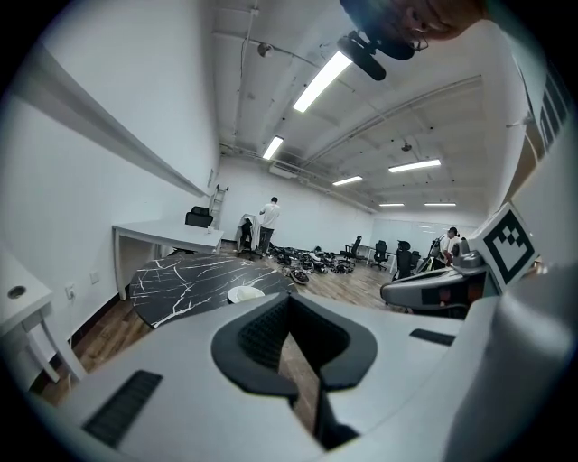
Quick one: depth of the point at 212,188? Along the camera's viewing axis, the point at 212,188 is 3.91 m out.
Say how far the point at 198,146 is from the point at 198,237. Going straight from the point at 198,146 to the point at 198,237 covers 1.94 m.
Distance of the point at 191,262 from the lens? Seen from the camera, the point at 191,262 lies at a depth of 0.69 m.
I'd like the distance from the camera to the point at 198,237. In camera coordinates, the point at 198,237 has a depth of 1.16 m.
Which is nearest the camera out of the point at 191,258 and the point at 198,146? Of the point at 191,258 and the point at 198,146, the one in front from the camera's view is the point at 191,258.
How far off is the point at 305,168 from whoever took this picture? In camera coordinates, the point at 305,168 has a depth of 4.65 m.
